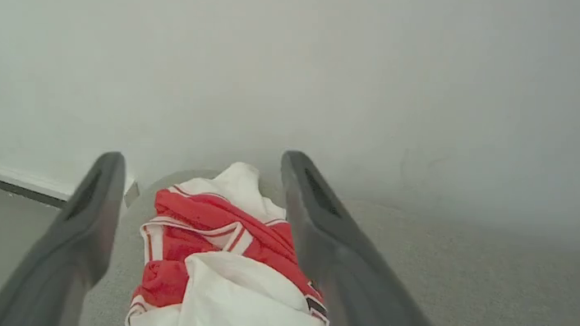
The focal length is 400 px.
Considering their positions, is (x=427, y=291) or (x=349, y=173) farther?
(x=349, y=173)

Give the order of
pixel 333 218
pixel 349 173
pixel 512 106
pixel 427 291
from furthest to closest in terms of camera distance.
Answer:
pixel 349 173, pixel 512 106, pixel 427 291, pixel 333 218

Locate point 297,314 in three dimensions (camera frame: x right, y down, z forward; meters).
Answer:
(0.003, 0.096, 0.280)

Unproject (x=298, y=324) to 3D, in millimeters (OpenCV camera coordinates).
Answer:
(4, 101, 276)

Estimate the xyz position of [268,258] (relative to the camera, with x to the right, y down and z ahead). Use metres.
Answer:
(-0.020, 0.078, 0.350)

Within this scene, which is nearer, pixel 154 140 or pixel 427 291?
pixel 427 291

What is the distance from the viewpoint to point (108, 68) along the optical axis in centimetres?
57.1

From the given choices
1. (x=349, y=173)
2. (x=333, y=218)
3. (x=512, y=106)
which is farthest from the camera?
(x=349, y=173)

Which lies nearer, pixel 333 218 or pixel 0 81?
pixel 333 218

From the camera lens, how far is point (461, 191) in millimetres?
592

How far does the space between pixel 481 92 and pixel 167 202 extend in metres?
0.36

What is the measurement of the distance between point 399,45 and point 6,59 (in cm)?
61.4

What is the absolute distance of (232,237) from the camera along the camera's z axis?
0.36 metres

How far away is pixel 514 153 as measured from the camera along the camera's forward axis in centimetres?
53.0

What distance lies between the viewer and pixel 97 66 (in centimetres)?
57.2

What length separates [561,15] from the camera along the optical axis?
407 millimetres

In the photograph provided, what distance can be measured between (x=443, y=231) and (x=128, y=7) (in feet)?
1.48

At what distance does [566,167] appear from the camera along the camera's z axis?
0.53 meters

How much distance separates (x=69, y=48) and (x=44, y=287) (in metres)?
0.60

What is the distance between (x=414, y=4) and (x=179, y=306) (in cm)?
36.0

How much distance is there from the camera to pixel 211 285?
31.0 centimetres

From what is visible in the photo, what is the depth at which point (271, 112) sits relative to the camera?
568mm

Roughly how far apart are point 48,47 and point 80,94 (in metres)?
0.09
